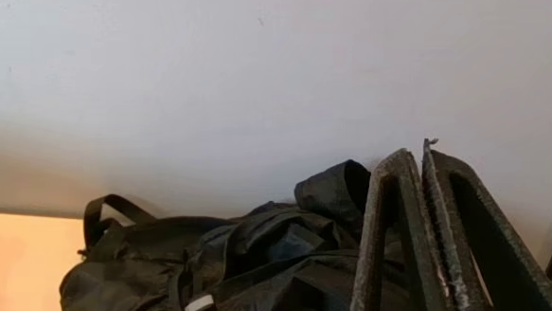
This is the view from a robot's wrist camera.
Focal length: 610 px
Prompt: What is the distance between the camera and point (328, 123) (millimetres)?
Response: approximately 725 millimetres

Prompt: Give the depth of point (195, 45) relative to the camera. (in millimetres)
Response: approximately 682 millimetres

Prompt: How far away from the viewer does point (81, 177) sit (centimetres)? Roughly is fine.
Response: approximately 86 centimetres

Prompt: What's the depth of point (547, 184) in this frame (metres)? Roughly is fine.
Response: approximately 0.73 metres

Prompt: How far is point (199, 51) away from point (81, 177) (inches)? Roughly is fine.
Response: approximately 11 inches

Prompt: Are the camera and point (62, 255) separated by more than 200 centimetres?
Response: no

